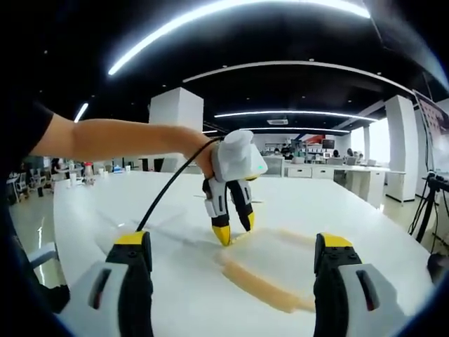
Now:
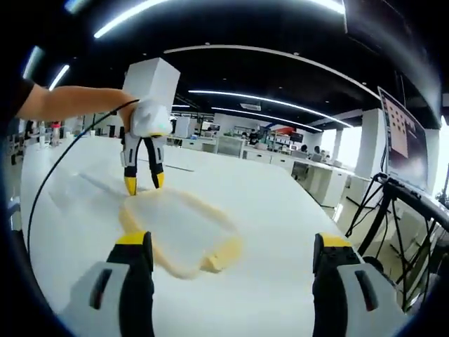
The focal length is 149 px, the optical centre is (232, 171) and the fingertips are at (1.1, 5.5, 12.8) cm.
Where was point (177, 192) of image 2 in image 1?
[272, 230]
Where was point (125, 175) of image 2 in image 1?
[214, 224]
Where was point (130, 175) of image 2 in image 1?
[222, 224]
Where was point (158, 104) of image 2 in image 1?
[249, 144]
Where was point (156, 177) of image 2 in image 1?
[247, 218]
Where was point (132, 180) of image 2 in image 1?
[226, 229]
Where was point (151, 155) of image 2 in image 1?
[239, 196]
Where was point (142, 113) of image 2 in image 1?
[236, 156]
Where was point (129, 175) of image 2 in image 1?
[221, 225]
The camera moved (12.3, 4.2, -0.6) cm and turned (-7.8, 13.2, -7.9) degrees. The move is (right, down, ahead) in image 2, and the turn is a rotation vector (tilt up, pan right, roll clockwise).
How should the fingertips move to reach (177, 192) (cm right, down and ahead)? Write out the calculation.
Match in image 1: (272, 230)
Lens distortion: small
With the camera's turn undone = (272, 230) rotated by (7.8, -13.2, 7.9) degrees = (229, 209)
Shift in x = 229 - 177 = 52 px
Pixels from centre = 229 - 232 = -3 px
Depth = (focal length × move right - pixels from centre × move ahead) / shift = (149 × 12.3 - (-3) × (-0.6)) / 52 = (1832.7 - 1.8) / 52 = 1830.9 / 52 = 35.2 cm
Right of the camera ≈ -13.6 cm
Down from the camera ≈ 5.1 cm
Offset = (right, down, depth) - fingertips = (-13.6, 5.1, 35.2) - (1.1, 5.5, 12.8) = (-14.7, -0.4, 22.4) cm
Would closing now pinch that exact spot? no
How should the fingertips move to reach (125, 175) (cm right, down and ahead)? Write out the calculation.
Match in image 1: (214, 224)
Lens distortion: too large to triangulate
Depth by eye ≈ 24.1 cm
Right of the camera ≈ -21.5 cm
Down from the camera ≈ 0.7 cm
Offset = (right, down, depth) - fingertips = (-21.5, 0.7, 24.1) - (1.1, 5.5, 12.8) = (-22.6, -4.8, 11.3) cm
Would closing now pinch that exact spot? no
